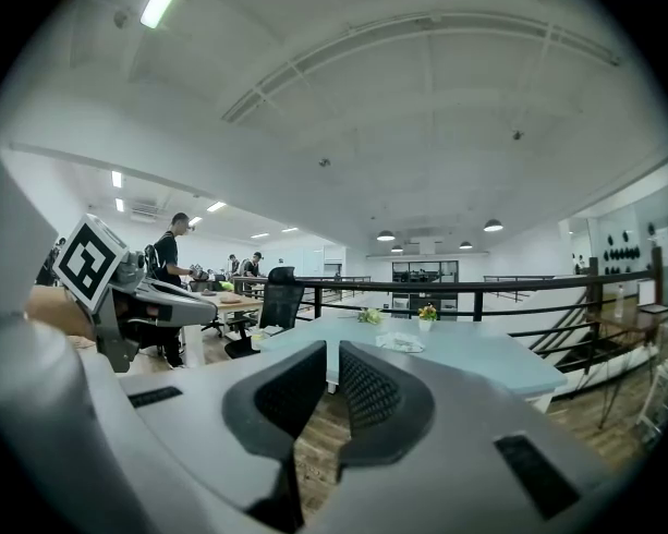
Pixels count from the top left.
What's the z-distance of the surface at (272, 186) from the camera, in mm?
2951 mm.
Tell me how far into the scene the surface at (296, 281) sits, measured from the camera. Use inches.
61.2 in.
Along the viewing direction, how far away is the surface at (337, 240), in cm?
524.7 cm.
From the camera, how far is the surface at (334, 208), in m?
4.561 m.
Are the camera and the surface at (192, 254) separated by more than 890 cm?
No.
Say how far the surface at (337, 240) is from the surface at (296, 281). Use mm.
3853 mm.
